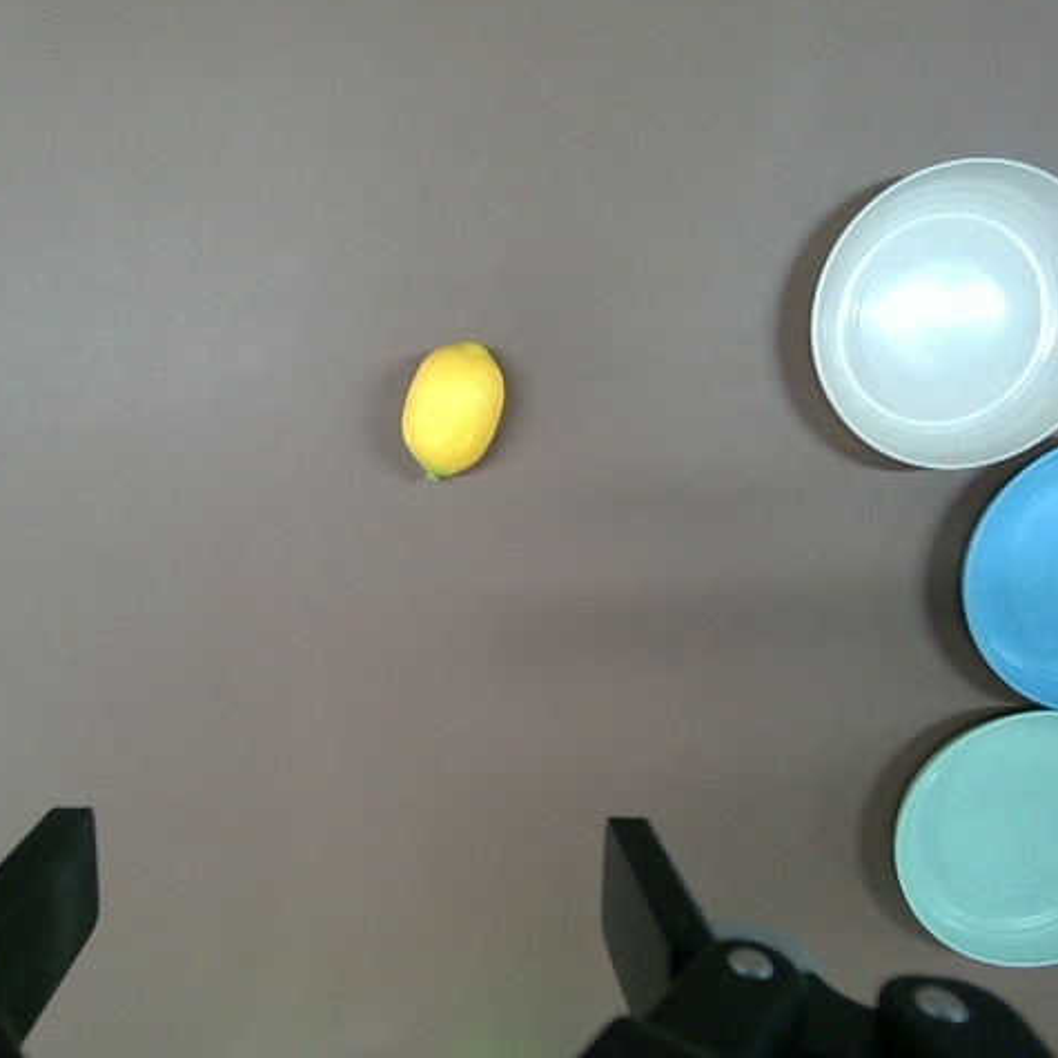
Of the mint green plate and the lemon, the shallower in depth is the lemon.
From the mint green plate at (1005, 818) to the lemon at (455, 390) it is 51.6 centimetres.
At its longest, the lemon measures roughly 9.1 centimetres.
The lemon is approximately 5.9 centimetres in width.
